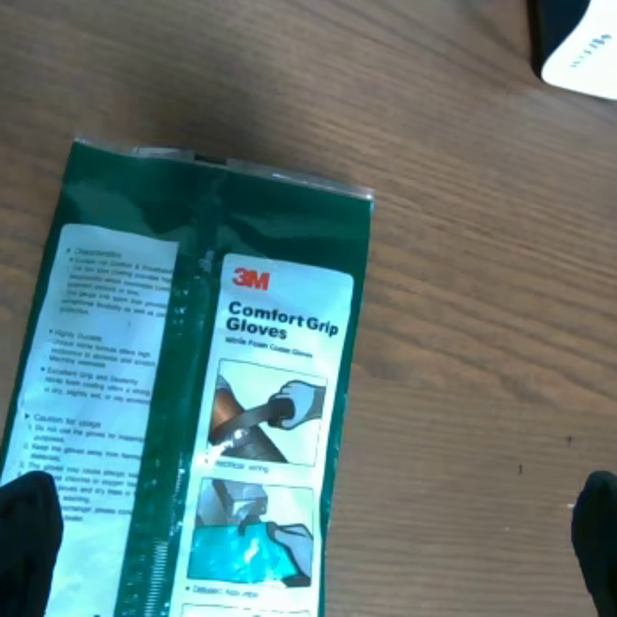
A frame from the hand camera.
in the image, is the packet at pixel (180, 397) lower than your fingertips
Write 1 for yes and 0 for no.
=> 0.
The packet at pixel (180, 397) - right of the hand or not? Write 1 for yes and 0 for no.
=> 0
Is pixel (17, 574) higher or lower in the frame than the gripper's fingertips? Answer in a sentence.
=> In the frame, pixel (17, 574) appears lower than the gripper's fingertips.
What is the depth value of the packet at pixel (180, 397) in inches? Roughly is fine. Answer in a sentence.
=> The estimated depth of the packet at pixel (180, 397) from the camera is 9 in.
